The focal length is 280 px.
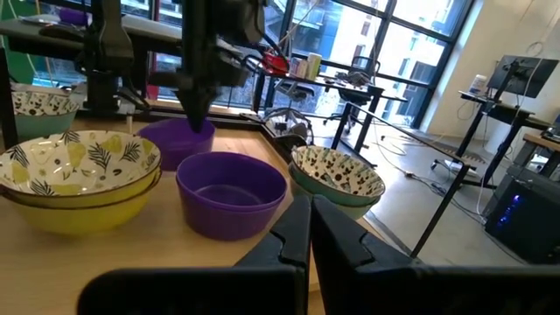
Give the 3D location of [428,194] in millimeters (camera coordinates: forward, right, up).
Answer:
(2644, 1338, -342)

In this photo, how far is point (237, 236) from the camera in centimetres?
27.9

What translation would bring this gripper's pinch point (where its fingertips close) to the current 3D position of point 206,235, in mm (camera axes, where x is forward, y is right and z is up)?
(172, -89, -59)

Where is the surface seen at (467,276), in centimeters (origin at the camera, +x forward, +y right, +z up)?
(3.4, 2.2, -1.5)

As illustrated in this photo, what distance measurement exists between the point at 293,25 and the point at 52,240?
3.42m

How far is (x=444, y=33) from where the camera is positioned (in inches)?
154.14

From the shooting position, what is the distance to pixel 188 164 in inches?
12.20

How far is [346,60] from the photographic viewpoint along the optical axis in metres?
3.67

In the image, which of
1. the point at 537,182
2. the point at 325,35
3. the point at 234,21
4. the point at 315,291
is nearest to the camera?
the point at 315,291

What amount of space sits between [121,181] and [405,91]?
430.9 cm

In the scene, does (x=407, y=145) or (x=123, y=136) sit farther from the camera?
(x=407, y=145)

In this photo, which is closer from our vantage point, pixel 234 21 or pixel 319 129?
pixel 234 21

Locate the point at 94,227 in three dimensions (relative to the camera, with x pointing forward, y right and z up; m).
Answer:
(0.223, -0.152, -0.056)

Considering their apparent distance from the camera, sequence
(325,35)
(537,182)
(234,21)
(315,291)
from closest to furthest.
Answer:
1. (315,291)
2. (234,21)
3. (537,182)
4. (325,35)

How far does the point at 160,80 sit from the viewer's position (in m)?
0.40

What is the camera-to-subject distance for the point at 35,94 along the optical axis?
1.622 feet

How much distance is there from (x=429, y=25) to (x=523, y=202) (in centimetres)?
274.2

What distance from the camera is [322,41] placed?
11.503ft

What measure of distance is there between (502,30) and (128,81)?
488.5 cm

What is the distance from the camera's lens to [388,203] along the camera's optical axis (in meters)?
2.32

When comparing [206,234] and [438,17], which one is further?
[438,17]

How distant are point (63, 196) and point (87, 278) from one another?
0.223 feet

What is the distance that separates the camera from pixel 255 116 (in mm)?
790

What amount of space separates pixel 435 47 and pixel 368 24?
1.08 m

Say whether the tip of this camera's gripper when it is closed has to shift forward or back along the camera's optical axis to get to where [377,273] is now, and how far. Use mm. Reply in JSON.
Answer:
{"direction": "back", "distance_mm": 63}

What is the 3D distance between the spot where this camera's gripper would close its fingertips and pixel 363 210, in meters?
0.23

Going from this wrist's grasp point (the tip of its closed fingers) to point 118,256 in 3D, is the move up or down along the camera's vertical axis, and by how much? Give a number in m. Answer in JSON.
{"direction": "down", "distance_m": 0.066}
